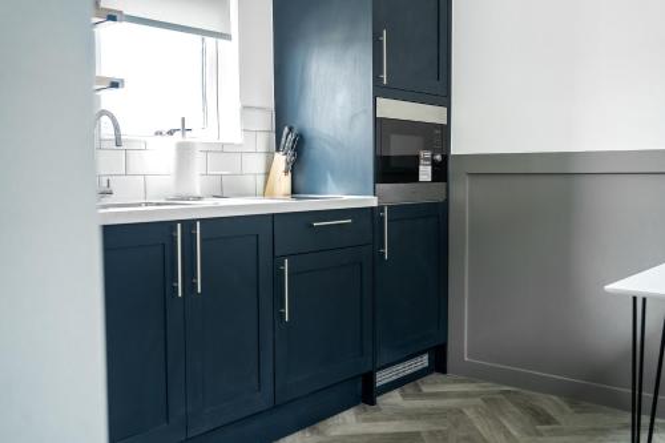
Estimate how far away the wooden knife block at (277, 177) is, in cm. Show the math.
Edge pixels: (277, 152), (277, 198)
Real size ~ 22.4 cm
Size in the image = 198 - 152 = 46 px
Focal length ~ 680 px
Distance = focal length * real size / size in the image = 680 * 22.4 / 46 = 331.1 cm
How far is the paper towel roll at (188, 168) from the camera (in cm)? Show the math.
Edge pixels: (185, 139), (187, 198)
Real size ~ 25.7 cm
Size in the image = sqrt((187 - 185)**2 + (198 - 139)**2) = 59 px
Distance = focal length * real size / size in the image = 680 * 25.7 / 59 = 296.2 cm
